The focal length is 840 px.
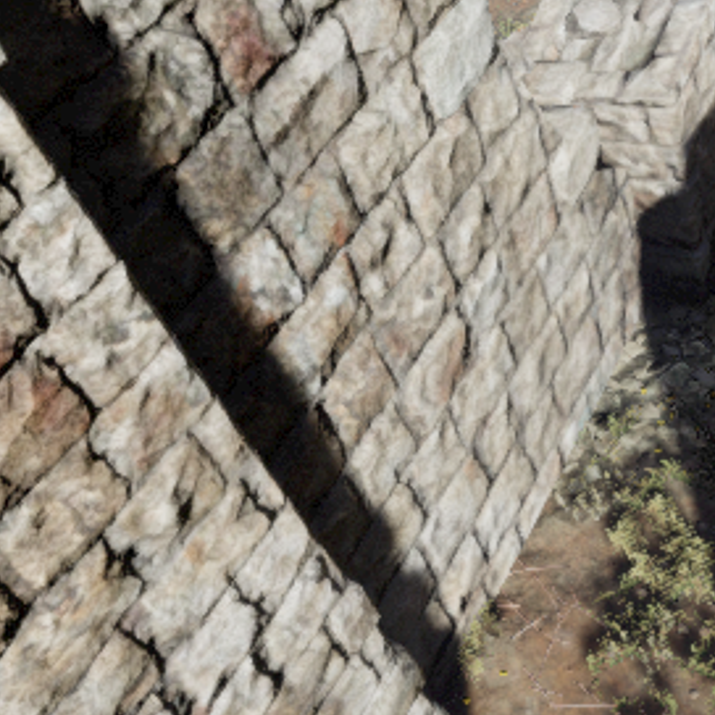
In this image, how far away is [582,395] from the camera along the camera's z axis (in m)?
6.48

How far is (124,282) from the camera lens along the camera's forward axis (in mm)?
2435

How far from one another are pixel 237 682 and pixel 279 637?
0.23 meters

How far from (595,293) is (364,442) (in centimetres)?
264

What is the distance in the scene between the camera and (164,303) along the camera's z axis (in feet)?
10.2

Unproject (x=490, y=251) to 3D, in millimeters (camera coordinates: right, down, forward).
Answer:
(743, -643, 4929)

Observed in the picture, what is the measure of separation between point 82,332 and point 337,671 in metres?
2.20

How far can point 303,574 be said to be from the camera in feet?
11.7

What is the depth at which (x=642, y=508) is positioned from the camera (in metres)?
6.12

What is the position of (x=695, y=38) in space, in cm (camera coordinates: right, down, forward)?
(223, -215, 558)

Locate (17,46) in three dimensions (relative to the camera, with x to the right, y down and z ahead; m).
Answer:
(-1.04, -0.94, 2.33)

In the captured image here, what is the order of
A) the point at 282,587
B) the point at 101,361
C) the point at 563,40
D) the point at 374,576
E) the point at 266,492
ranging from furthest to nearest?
the point at 563,40 > the point at 374,576 > the point at 282,587 > the point at 266,492 > the point at 101,361

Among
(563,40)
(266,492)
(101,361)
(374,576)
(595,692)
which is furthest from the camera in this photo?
(563,40)

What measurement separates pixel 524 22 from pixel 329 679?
9267mm

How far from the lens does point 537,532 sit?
20.6ft

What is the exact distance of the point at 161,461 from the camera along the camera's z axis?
9.08 feet

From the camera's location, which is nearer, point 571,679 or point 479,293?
point 479,293

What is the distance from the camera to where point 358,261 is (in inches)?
157

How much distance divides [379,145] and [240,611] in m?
2.06

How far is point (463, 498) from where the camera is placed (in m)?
5.40

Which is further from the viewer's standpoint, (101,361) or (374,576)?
(374,576)

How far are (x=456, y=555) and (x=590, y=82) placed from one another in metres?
3.28

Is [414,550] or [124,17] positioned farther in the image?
[414,550]
